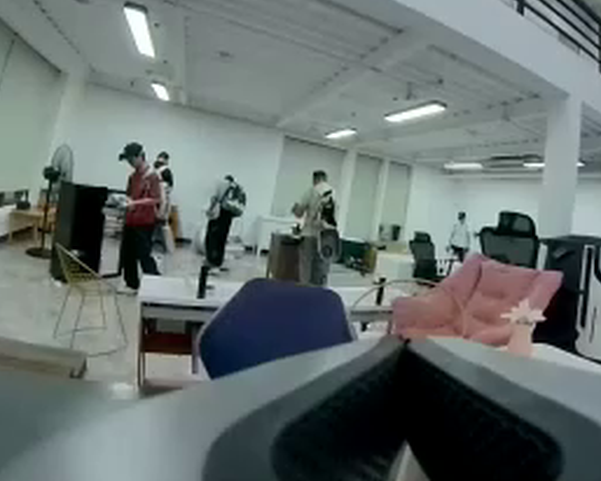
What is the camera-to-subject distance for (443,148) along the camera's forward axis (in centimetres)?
558.1

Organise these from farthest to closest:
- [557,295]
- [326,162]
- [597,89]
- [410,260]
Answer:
[326,162] → [410,260] → [597,89] → [557,295]

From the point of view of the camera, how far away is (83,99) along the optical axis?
5.820 m

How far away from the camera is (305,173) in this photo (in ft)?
22.695

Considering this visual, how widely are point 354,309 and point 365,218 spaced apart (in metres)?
4.771

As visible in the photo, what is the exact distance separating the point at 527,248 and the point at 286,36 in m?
2.981

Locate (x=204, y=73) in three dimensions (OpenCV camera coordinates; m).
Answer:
(-1.527, -2.407, 4.967)

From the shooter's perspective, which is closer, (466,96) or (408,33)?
(408,33)

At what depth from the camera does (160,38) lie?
12.517 feet

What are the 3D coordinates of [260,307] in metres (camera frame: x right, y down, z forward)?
(-0.119, 0.198, 1.089)

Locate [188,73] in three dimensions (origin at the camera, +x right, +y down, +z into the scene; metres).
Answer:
(-1.817, -2.453, 5.079)

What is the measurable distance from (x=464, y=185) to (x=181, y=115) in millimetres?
5464

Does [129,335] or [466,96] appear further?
[466,96]

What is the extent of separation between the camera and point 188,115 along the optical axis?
6.442 meters

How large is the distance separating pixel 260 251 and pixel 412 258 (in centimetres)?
294.1

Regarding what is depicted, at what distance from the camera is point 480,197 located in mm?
5852

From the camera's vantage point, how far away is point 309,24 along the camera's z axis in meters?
2.906

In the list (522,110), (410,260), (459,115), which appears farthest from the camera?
(410,260)

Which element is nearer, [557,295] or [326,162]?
[557,295]

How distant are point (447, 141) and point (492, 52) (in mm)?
3324

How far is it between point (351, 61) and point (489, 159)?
3.332 metres

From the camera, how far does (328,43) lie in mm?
3217

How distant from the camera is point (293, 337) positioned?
41.21 inches
